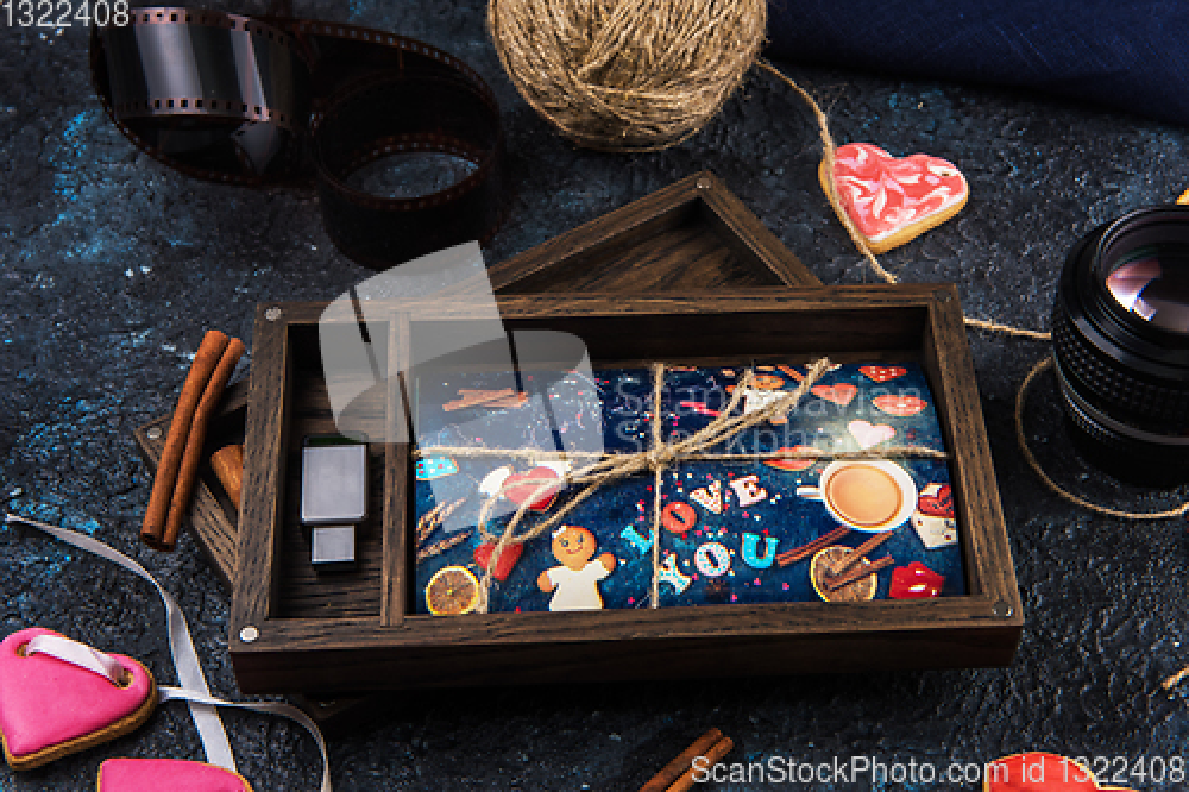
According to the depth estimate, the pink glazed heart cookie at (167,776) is 545 mm from the camera.
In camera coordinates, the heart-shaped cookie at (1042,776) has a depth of 546 mm.
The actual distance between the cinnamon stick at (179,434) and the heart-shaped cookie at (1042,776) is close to 287 mm.
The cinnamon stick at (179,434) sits 572 mm from the camera.
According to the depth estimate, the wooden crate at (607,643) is 508 mm from the camera.
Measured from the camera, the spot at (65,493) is 606 mm away.
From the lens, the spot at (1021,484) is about 605 mm away.
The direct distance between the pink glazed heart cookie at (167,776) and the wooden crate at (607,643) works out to 145 mm.
